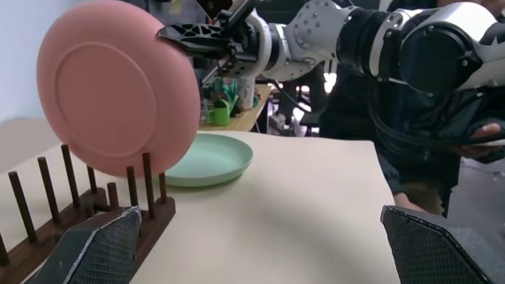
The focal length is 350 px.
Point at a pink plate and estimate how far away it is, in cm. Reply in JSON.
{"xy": [119, 93], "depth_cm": 34.8}
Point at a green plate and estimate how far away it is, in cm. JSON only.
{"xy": [216, 159], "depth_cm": 59.5}
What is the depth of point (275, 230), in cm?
41.0
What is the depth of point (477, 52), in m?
0.28
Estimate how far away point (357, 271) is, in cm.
34.5
